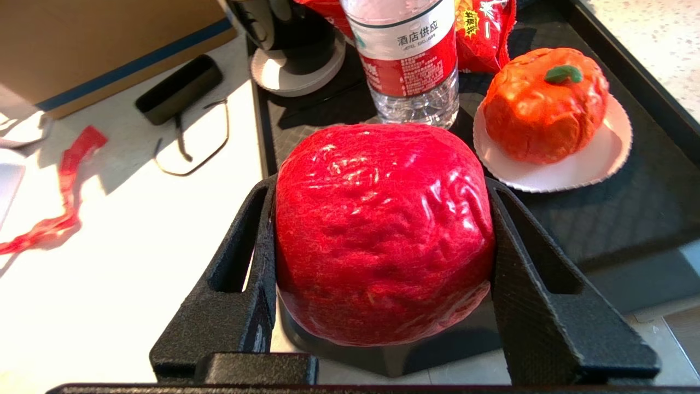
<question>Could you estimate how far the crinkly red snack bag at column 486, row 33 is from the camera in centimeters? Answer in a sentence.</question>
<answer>The crinkly red snack bag at column 486, row 33 appears at a camera distance of 29.6 centimeters.</answer>
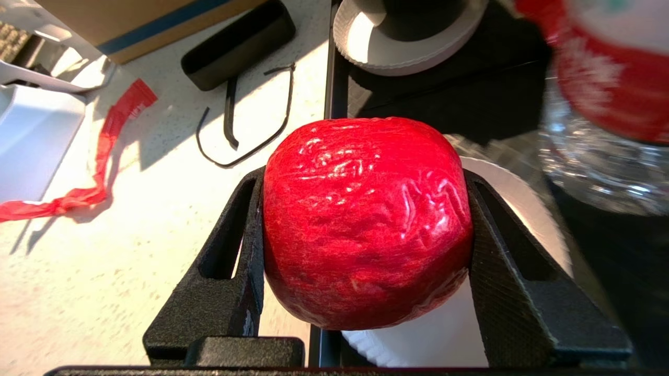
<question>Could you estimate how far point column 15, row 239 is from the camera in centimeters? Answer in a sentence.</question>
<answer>Point column 15, row 239 appears at a camera distance of 34.6 centimeters.</answer>
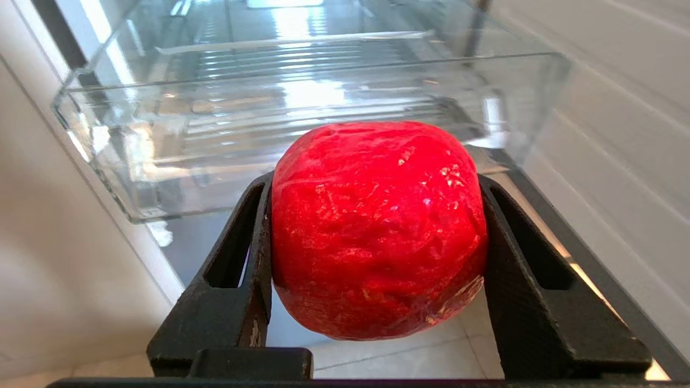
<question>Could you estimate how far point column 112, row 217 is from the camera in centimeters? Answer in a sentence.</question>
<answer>Point column 112, row 217 appears at a camera distance of 66.7 centimeters.</answer>
